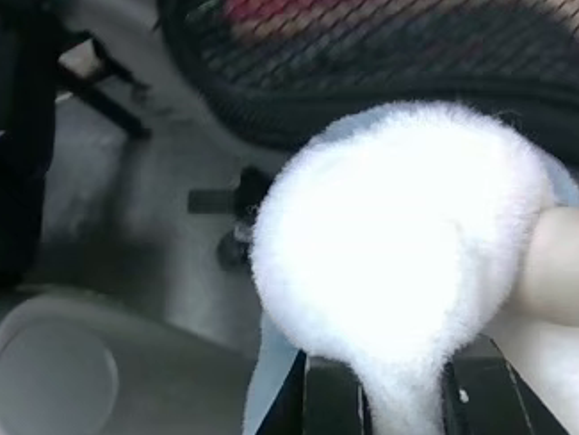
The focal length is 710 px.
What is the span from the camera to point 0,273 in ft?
1.00

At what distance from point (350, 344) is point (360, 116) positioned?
0.121 ft

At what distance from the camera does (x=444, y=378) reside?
0.08 metres

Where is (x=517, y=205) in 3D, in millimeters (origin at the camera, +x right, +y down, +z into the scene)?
(31, -2, 95)

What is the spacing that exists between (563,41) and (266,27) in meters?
0.08

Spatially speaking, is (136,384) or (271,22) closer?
(271,22)

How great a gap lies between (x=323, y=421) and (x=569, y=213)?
0.05 meters

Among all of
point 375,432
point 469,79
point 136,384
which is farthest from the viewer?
point 136,384

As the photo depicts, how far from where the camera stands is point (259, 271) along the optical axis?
0.09 metres

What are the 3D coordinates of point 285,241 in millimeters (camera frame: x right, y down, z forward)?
(0, 3, 91)

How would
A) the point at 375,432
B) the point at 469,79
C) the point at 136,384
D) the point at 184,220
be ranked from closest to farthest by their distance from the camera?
the point at 375,432 < the point at 469,79 < the point at 136,384 < the point at 184,220

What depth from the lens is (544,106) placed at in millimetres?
182

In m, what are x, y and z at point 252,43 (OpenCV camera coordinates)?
(-0.011, -0.050, 0.208)

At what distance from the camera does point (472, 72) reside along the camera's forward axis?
0.610 feet

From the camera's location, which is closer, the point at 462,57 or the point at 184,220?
the point at 462,57

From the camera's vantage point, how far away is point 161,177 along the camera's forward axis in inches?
41.22

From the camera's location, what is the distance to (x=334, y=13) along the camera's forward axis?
0.20m

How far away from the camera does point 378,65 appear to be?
195 millimetres

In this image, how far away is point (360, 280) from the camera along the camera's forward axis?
0.09 metres

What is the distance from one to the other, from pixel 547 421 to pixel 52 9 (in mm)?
320

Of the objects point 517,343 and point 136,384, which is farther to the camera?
point 136,384

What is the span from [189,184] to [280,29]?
845 millimetres

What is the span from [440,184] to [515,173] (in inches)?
0.48
